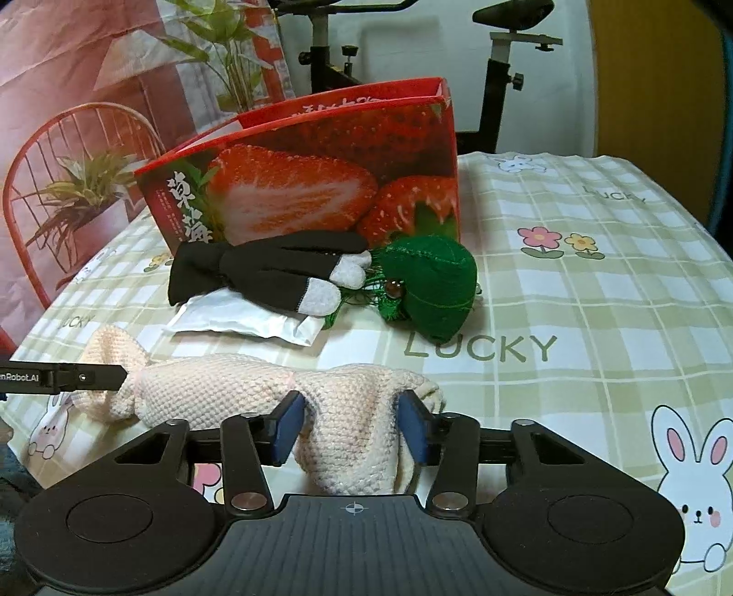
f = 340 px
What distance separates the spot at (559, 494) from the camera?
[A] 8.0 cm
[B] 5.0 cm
[B]
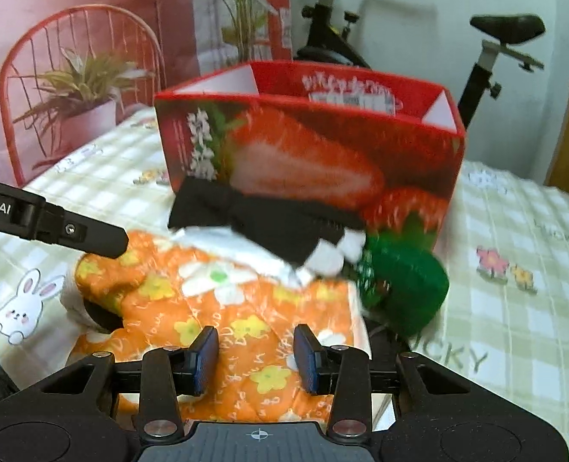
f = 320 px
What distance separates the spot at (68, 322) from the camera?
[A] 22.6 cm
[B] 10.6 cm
[A]
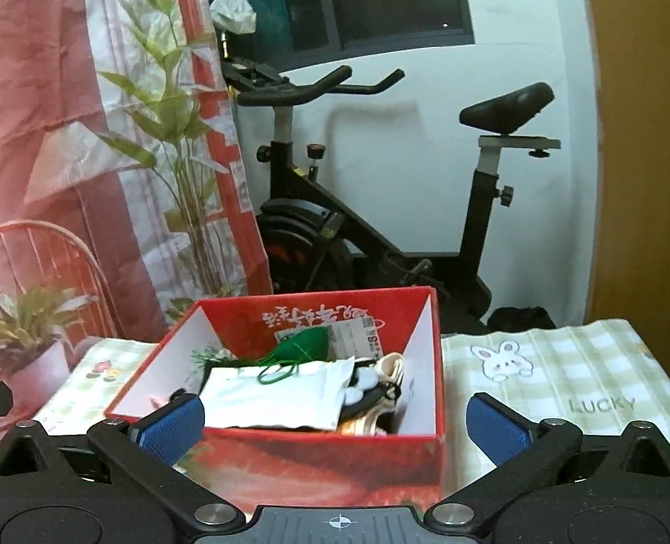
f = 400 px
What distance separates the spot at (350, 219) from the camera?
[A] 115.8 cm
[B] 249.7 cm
[A]
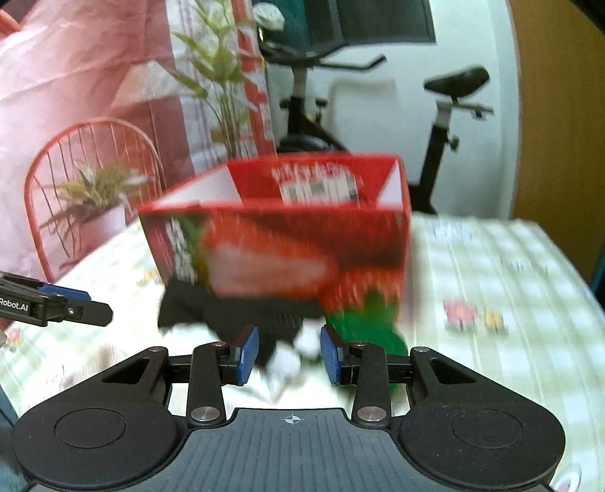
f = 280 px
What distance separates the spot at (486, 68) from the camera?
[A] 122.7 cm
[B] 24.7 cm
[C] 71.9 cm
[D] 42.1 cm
[C]
